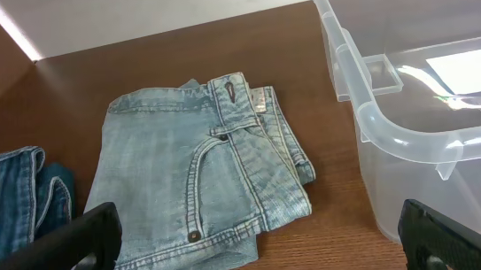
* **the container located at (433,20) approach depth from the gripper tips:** 0.292 meters
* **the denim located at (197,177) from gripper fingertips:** 0.184 meters
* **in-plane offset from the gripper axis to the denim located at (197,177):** Left by 0.060 meters, down by 0.098 meters
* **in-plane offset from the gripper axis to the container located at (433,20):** Right by 0.209 meters, up by 0.023 meters
